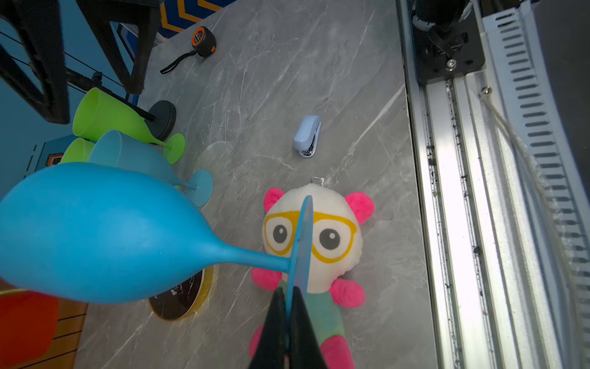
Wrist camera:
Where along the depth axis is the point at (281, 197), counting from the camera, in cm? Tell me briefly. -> Seen from the camera, the point at (281, 197) lies at a depth of 27.5 cm.
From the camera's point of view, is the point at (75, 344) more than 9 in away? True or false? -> true
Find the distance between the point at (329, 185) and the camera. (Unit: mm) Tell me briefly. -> Measured from the camera, the point at (329, 185) is 308 mm away.
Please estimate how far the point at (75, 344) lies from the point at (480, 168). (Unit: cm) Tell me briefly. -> Going straight from the point at (75, 344) to the point at (480, 168) covers 88.1 cm.
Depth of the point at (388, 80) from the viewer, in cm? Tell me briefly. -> The z-distance from the camera to the point at (388, 80) is 30.7 cm.
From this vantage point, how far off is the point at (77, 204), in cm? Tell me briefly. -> In camera coordinates, the point at (77, 204) has a depth of 8.9 cm.
